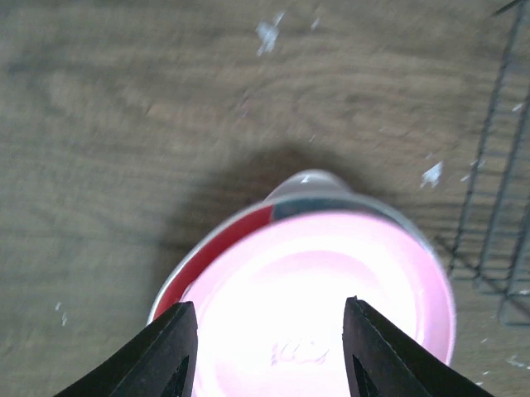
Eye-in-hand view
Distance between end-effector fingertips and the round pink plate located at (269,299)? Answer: Around 12.2 cm to the round pink plate located at (269,299).
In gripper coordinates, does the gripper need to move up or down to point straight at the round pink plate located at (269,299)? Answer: In the gripper's own frame, the vertical direction toward the round pink plate located at (269,299) is down.
